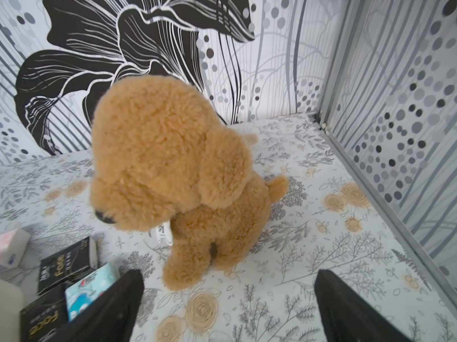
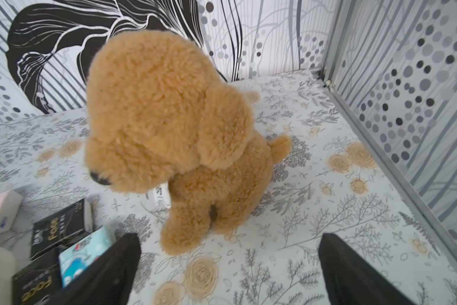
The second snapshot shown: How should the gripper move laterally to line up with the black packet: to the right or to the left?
left
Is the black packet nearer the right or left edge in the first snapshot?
left
